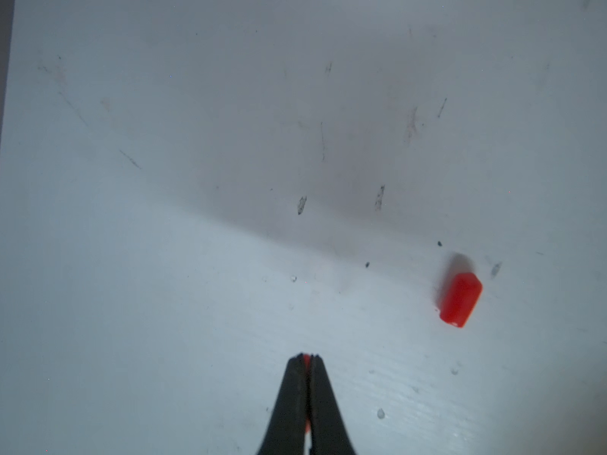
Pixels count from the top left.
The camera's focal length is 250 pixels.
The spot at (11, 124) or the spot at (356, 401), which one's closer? spot at (356, 401)
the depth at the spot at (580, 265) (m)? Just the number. 0.115
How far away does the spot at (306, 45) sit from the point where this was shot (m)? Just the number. 0.126
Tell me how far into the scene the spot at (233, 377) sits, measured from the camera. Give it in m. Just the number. 0.155
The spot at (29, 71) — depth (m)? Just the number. 0.158
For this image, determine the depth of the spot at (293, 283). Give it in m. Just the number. 0.141
